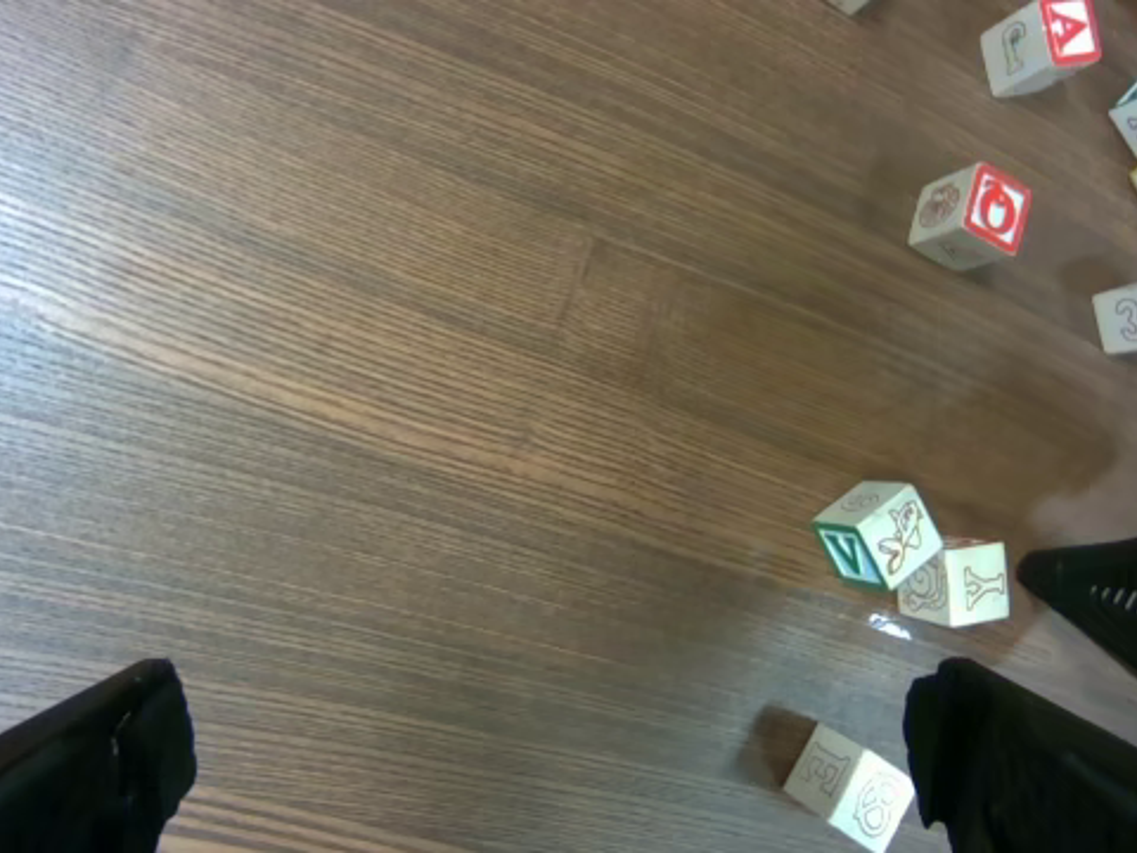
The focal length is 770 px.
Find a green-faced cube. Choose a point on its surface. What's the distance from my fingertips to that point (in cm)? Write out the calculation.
Where the fingertips would meet: at (552, 701), depth ≈ 9.5 cm
Green-faced cube: at (877, 531), depth ≈ 28.4 cm
Ahead = object depth - fingertip depth = 28.4 - 9.5 = 18.9 cm
Right of the fingertips ≈ 11.8 cm
Down from the fingertips ≈ 0.4 cm
Total distance = sqrt(ahead^2 + right^2 + down^2) = sqrt(18.9^2 + 11.8^2 + 0.4^2) = 22.3 cm
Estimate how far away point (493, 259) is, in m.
0.275
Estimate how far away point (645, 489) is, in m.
0.289
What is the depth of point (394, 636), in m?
0.259
